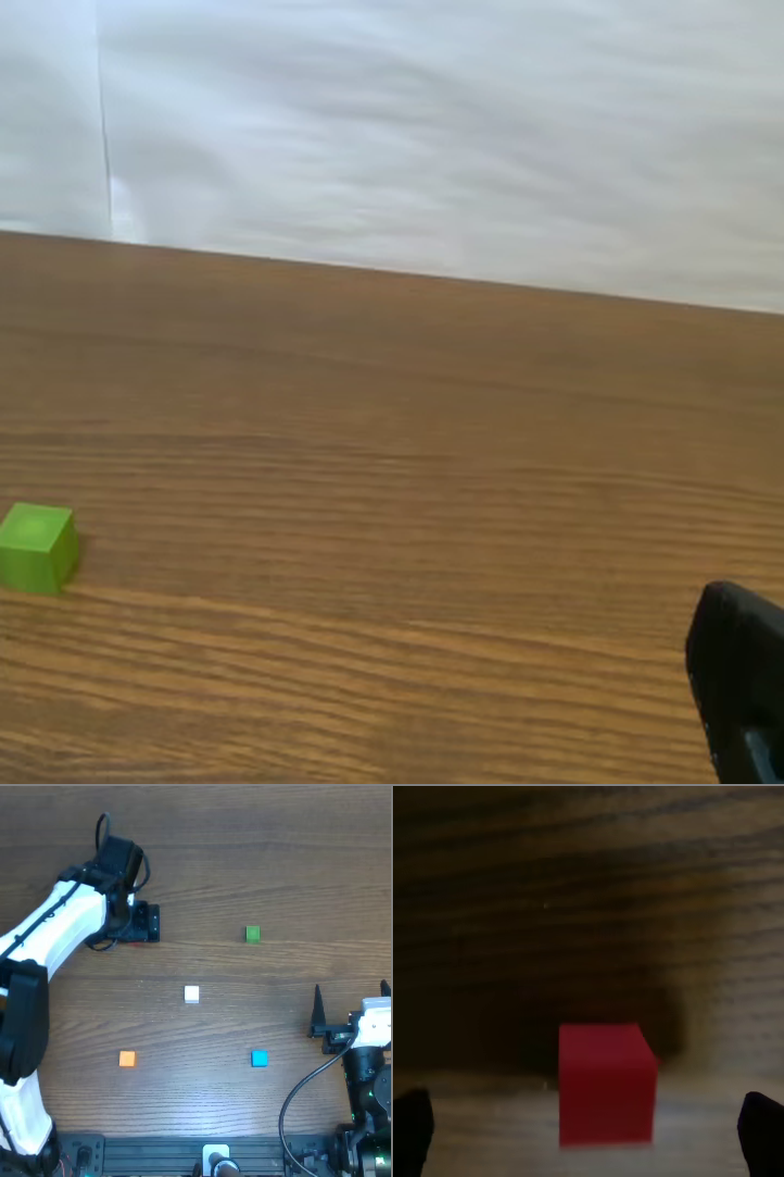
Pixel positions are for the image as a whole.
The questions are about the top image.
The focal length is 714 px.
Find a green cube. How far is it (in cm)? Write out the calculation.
Location: (35, 546)
Edges: (33, 505), (33, 591)
Size in the image = 591 − 505 = 86 px
Real size ≈ 3.6 cm
Depth = focal length × real size ÷ size in the image = 714 × 3.6 ÷ 86 = 29.9 cm
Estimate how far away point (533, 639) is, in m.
0.307
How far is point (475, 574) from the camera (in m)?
0.336
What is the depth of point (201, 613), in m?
0.302
